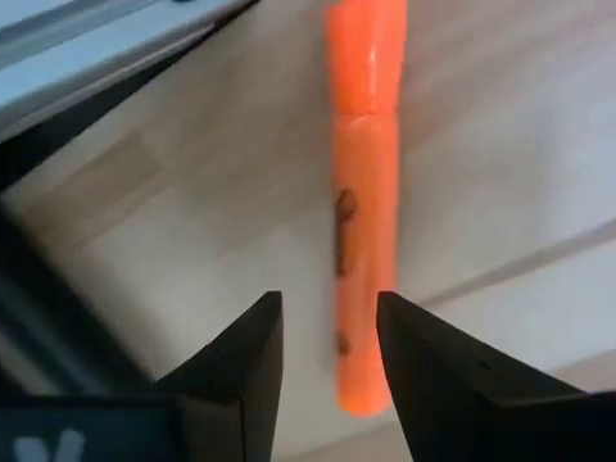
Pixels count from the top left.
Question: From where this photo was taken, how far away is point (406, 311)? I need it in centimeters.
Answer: About 9.1 cm.

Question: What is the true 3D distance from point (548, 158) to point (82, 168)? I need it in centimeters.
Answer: About 13.2 cm.

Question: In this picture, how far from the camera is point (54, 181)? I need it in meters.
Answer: About 0.126 m.

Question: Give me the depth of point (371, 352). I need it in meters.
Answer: About 0.125 m.

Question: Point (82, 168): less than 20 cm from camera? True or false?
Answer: True.

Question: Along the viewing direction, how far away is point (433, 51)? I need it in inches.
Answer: About 4.1 in.

